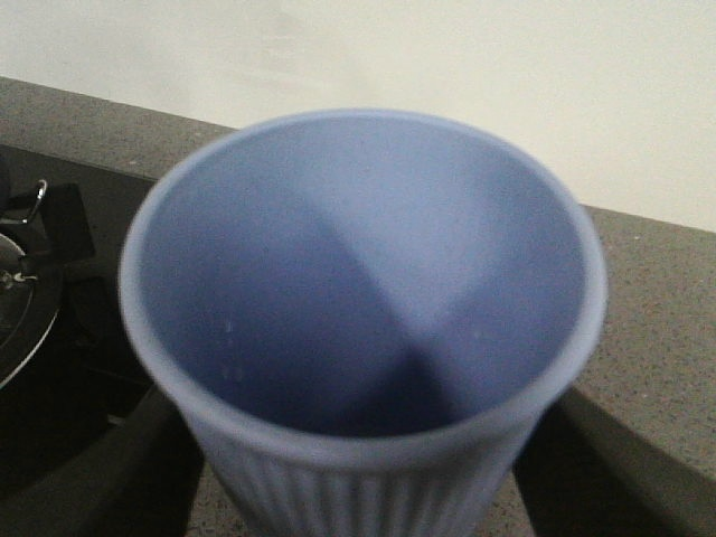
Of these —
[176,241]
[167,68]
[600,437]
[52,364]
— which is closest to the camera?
[600,437]

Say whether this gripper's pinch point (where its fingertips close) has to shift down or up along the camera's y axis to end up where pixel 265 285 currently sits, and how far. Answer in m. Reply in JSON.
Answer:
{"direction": "up", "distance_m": 0.025}

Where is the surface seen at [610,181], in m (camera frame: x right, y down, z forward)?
(0.183, -0.055, 0.407)

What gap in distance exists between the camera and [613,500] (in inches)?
2.65

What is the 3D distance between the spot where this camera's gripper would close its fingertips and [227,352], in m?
0.04

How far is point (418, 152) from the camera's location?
13.0cm

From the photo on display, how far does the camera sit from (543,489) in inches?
2.75

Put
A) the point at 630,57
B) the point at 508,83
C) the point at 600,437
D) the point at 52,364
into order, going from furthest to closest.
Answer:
the point at 508,83, the point at 630,57, the point at 52,364, the point at 600,437

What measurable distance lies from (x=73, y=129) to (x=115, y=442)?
1.407 ft

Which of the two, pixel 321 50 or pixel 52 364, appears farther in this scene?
pixel 321 50

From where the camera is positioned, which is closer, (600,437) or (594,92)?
(600,437)

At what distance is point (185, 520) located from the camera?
6.4cm

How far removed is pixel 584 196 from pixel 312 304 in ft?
1.09

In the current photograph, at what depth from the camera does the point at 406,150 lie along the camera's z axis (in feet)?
0.43

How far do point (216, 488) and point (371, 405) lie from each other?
0.11m

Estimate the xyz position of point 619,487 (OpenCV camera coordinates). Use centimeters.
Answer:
(3.3, 3.0, 7.1)

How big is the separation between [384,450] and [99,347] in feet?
0.81

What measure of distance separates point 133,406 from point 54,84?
369 mm

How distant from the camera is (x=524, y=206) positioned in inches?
4.72

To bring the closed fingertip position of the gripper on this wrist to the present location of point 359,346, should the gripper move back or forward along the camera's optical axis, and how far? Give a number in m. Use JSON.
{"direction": "forward", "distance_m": 0.045}

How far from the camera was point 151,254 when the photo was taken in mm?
100

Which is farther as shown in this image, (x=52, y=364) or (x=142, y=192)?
(x=142, y=192)

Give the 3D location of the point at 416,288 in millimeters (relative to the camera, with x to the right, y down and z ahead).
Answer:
(15, 9, 150)

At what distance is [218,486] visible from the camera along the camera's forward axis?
7.3 cm

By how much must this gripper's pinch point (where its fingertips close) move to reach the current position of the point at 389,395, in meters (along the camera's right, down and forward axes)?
(0.008, 0.012, 0.055)

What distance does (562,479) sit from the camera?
7.2 centimetres

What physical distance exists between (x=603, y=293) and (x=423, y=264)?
0.06 metres
